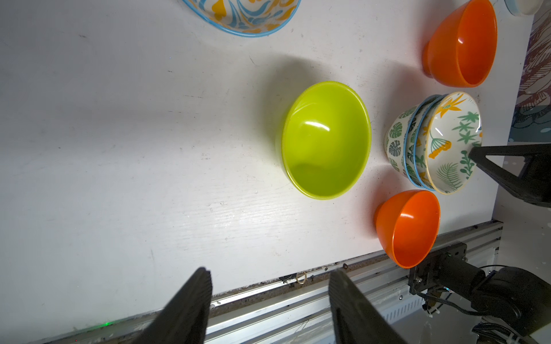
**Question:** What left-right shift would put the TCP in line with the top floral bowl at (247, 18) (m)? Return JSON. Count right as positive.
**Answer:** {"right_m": -0.024}

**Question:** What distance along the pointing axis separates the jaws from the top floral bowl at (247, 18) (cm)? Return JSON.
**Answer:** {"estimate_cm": 17.0}

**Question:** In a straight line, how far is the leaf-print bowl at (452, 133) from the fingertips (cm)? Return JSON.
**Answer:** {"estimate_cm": 33.0}

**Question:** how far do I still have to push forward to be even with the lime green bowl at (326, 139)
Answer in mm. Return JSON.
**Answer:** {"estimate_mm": 167}

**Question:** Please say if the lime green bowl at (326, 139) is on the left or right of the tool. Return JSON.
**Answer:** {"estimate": "right"}

